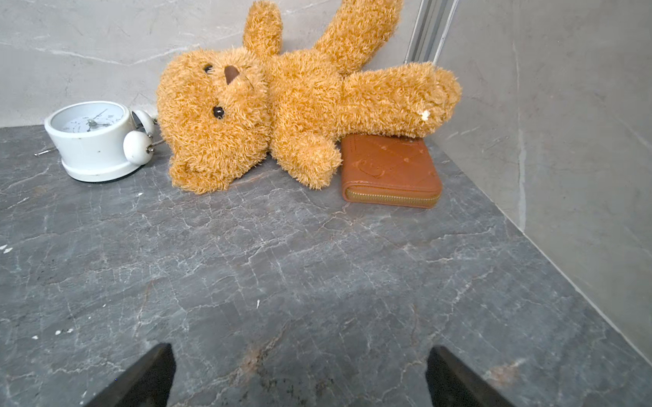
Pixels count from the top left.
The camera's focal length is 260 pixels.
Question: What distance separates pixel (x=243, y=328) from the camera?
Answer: The depth is 17.8 centimeters.

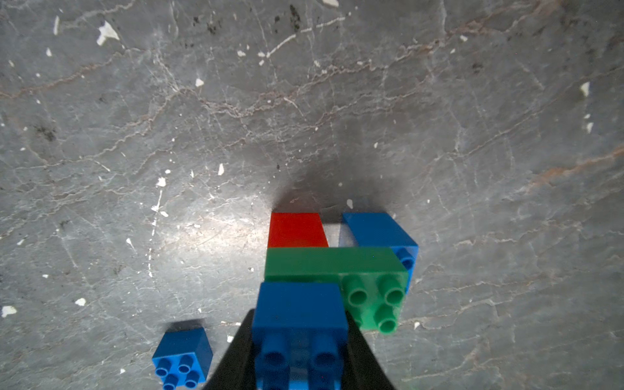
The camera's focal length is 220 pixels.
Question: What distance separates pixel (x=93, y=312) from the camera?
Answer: The depth is 16.4 centimeters.

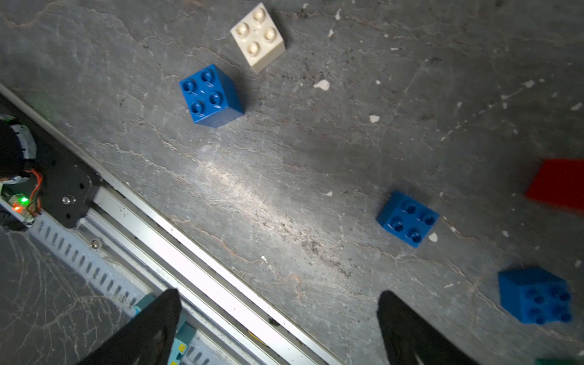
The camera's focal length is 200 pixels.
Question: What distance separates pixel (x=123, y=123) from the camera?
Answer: The depth is 20.8 centimeters.

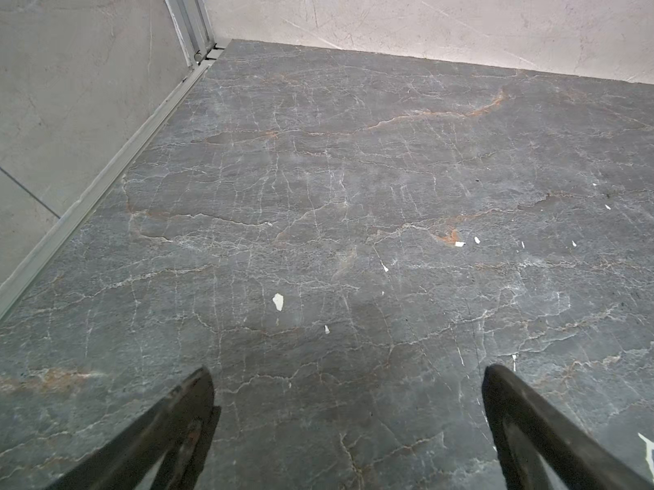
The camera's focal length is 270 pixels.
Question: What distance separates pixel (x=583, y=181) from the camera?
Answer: The depth is 21.6 centimeters.

